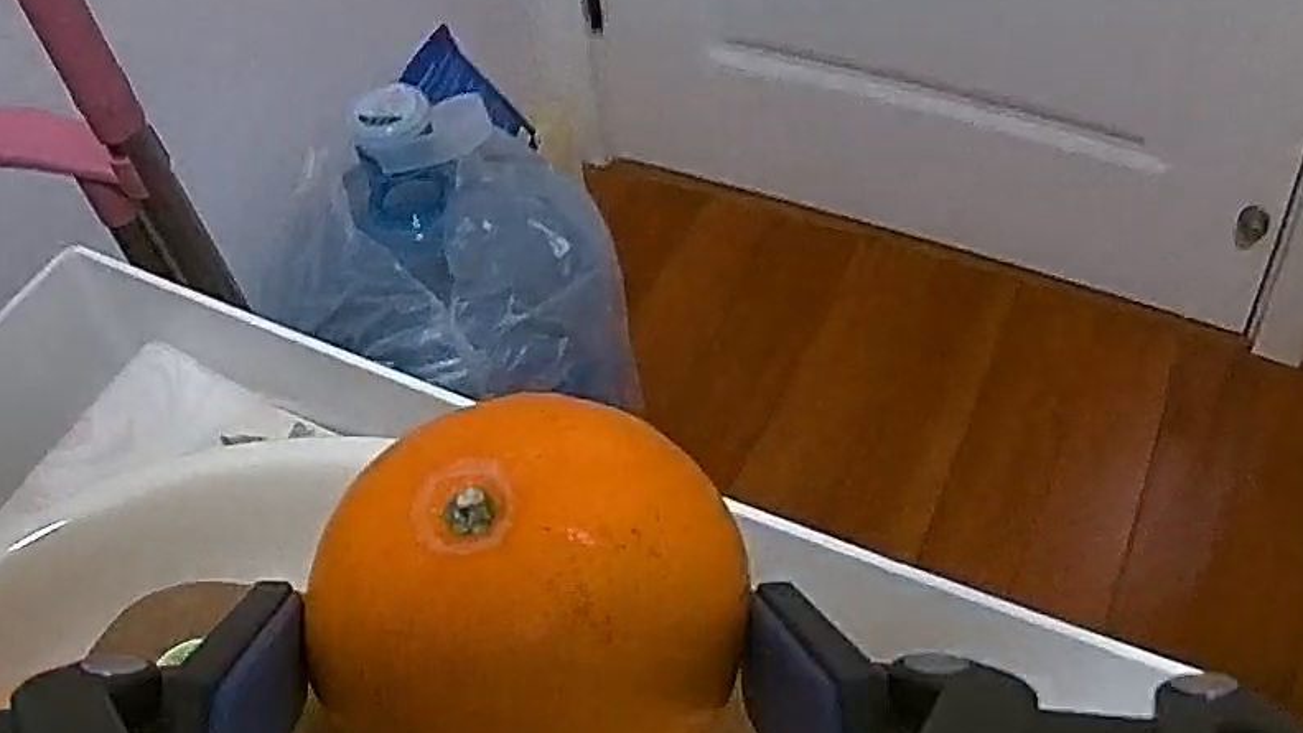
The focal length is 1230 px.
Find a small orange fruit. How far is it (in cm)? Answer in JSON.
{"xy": [531, 578], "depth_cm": 11.6}
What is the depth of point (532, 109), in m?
1.38
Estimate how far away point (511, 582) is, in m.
0.12
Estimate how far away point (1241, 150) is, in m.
0.98
